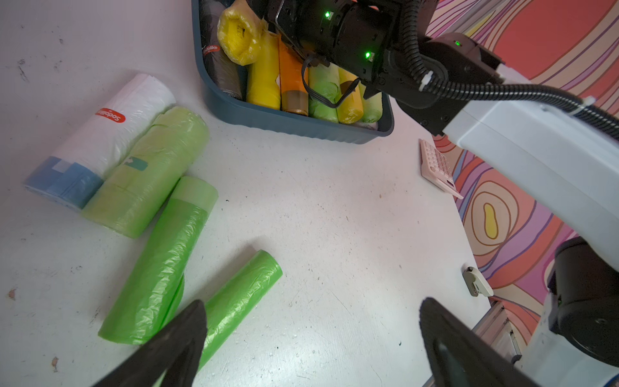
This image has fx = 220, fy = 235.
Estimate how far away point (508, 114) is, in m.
0.174
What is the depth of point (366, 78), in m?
0.234
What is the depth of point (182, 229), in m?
0.217
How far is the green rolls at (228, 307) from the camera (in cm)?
22.6
